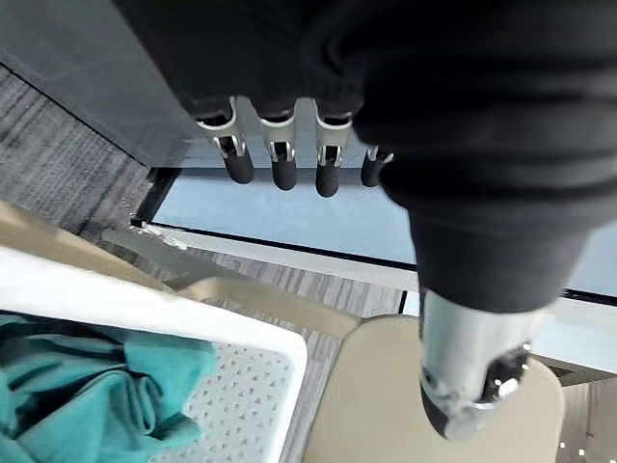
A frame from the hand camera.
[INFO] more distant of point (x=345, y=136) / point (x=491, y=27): Point (x=345, y=136).
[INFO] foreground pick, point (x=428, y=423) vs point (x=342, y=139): Point (x=342, y=139).
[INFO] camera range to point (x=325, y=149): 6.4 inches.
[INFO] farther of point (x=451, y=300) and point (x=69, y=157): Point (x=69, y=157).
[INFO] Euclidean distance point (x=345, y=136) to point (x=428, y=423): 8.4 inches.
